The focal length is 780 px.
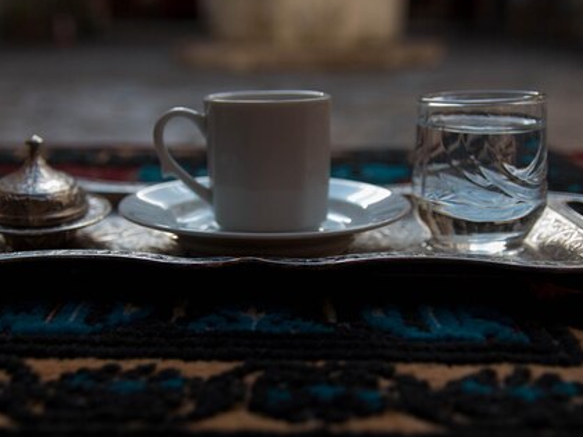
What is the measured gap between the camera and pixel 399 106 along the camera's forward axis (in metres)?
2.30

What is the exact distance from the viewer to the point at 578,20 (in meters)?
5.04

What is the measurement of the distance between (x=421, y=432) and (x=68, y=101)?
228 cm

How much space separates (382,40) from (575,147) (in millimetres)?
2799

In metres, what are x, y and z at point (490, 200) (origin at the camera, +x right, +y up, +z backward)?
(0.12, 0.01, -0.47)

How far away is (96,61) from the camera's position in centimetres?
393

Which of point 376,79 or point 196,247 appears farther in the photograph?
point 376,79

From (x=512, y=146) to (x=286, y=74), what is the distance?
2935 mm

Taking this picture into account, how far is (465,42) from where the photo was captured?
5159 mm

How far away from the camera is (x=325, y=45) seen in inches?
158

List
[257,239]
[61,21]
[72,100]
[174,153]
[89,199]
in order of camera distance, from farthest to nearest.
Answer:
[61,21] → [72,100] → [174,153] → [89,199] → [257,239]

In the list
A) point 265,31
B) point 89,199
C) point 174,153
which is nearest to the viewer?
point 89,199

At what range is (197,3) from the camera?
769 centimetres

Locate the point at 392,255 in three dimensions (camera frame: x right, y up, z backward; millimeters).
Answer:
(55, -20, -426)

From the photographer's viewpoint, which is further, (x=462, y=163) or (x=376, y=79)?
(x=376, y=79)

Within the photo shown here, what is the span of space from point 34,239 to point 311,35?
12.3 feet

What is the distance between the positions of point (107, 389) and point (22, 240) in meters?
0.18

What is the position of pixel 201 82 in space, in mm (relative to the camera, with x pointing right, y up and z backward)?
(-346, 525, -3000)

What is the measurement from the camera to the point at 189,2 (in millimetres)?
7737

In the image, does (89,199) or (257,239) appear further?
(89,199)

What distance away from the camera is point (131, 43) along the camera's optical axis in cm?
523

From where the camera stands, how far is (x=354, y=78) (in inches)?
125

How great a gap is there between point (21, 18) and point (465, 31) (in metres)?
3.44
